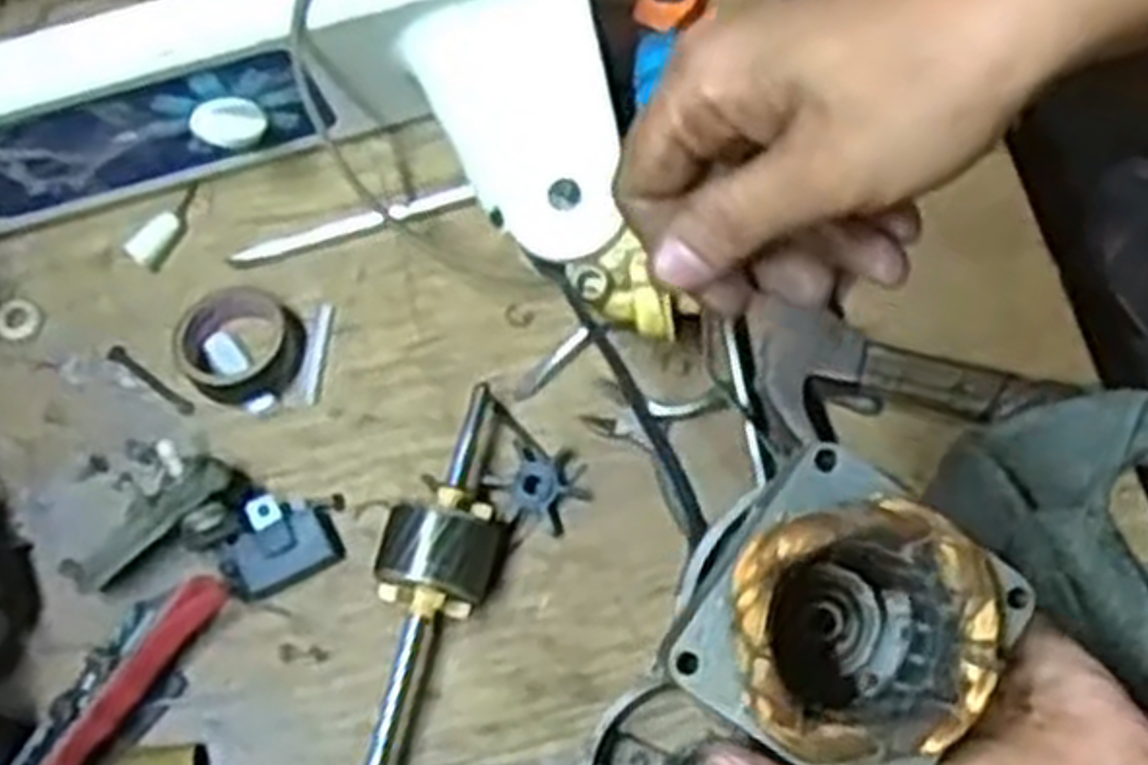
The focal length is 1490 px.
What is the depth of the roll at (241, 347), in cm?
61.8
